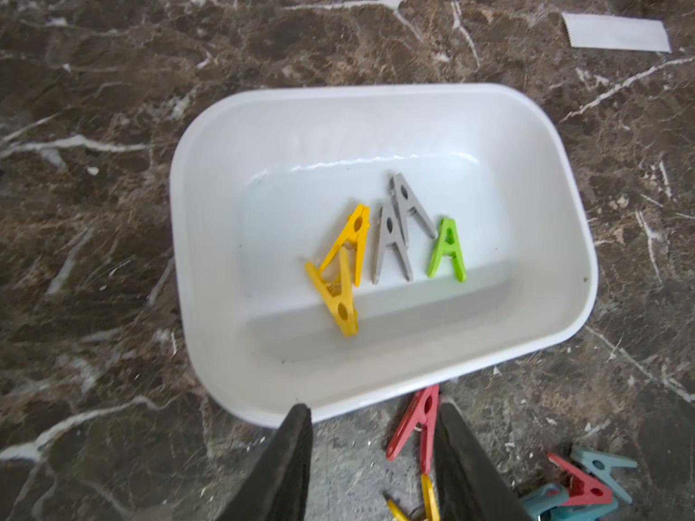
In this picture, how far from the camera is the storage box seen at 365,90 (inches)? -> ~7.2 in
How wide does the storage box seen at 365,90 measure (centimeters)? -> ~16.3 cm
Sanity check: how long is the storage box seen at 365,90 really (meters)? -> ~0.245 m
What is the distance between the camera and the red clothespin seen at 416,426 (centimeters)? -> ~21.4 cm
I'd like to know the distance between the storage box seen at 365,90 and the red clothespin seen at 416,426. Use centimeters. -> ~21.0 cm
